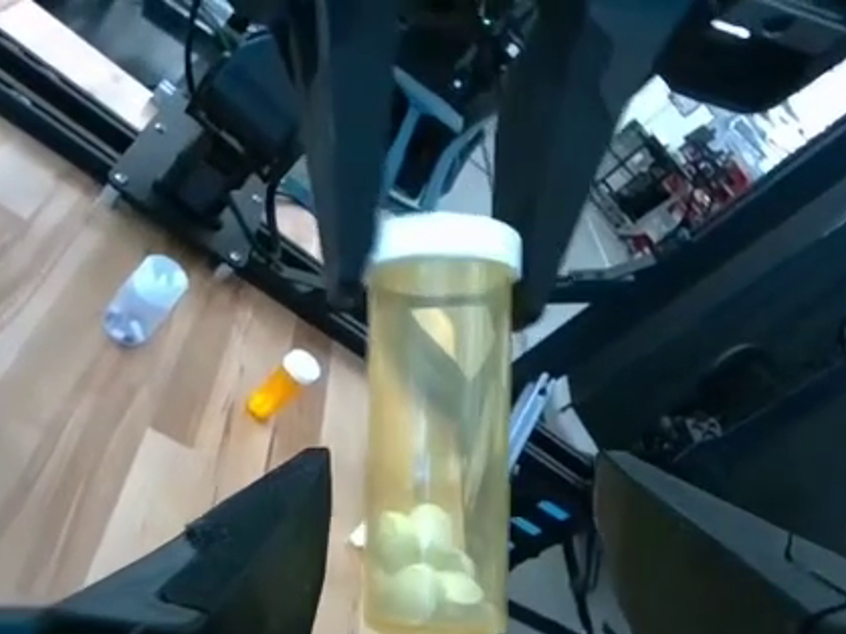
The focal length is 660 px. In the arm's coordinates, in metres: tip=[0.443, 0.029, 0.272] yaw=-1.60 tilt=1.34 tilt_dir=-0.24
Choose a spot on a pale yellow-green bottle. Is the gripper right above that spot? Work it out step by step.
Pale yellow-green bottle: pixel (437, 433)
Where the gripper would land: (476, 482)
Error right in the picture ~ -0.015 m
Error up in the picture ~ -0.002 m
Picture right, in the arm's axes = (cos(yaw), sin(yaw)) = (cos(-1.60), sin(-1.60)) = (-0.029, -1.000)
Picture up, in the arm's axes = (-sin(yaw), cos(yaw)) = (1.000, -0.029)
Move = error right * picture right + error up * picture up = -0.015 * (-0.029, -1.000) + (-0.002) * (1.000, -0.029) = (-0.002, 0.015) m
Goal = tip + move = (0.443, 0.029) + (-0.002, 0.015) = (0.441, 0.044) m
Distance to move = sqrt((-0.002)**2 + 0.015**2) = 0.015 m
Lined up (within 0.02 m)? 0.015 < 0.02, so yes
